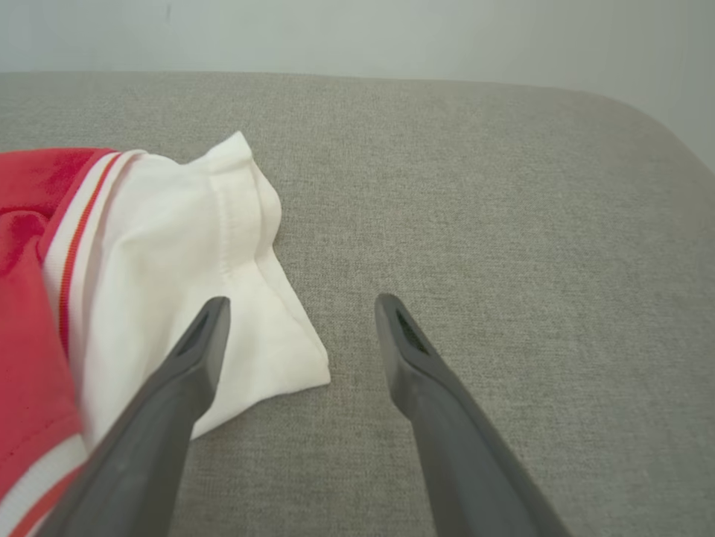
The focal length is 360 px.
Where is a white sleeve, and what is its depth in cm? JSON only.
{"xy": [196, 253], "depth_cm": 13.9}
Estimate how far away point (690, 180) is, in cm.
23.5
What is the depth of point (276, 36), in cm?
41.1
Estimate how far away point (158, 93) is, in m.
0.27
